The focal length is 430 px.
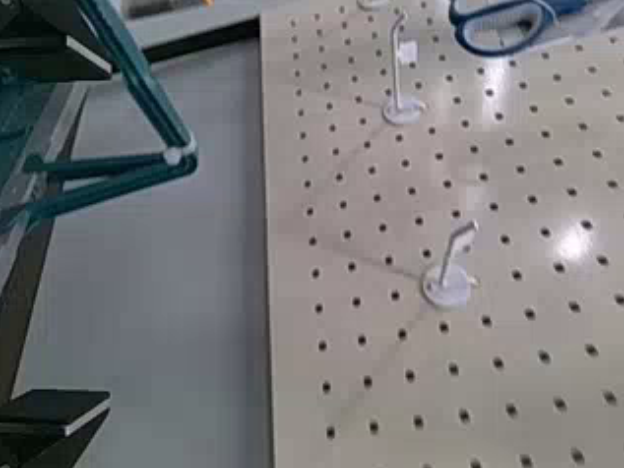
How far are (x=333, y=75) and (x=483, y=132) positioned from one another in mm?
164

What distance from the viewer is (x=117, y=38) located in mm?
184

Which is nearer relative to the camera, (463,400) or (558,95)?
(463,400)

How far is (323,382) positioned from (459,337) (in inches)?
3.88

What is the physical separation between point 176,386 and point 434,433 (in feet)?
0.685

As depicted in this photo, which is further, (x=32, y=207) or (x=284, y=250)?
(x=284, y=250)

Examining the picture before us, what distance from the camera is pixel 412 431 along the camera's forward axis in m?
0.269

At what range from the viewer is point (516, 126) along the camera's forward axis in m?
0.354

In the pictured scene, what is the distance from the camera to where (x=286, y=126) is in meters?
0.418

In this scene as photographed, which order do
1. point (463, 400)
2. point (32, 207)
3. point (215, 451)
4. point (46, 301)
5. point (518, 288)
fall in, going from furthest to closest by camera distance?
point (46, 301) > point (215, 451) > point (518, 288) > point (463, 400) > point (32, 207)

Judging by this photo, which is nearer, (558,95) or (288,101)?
(558,95)

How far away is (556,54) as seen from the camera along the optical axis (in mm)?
381

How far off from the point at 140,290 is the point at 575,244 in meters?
0.369

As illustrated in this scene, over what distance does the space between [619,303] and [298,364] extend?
0.220 m

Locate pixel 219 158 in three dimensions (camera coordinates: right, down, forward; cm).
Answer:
(-9.9, -8.2, 46.1)

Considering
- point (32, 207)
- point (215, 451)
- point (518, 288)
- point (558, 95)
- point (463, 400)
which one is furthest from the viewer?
point (558, 95)

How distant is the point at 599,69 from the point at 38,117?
45.2cm

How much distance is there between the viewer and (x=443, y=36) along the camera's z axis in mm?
424

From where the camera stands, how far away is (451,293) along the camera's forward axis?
0.301 meters

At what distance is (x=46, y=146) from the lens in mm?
283

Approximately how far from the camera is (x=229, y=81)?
51.5 cm

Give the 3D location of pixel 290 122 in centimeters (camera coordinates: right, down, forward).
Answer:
(-2.1, -10.9, 41.9)

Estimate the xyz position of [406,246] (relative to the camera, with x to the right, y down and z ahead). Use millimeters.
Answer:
(73, 10, 328)
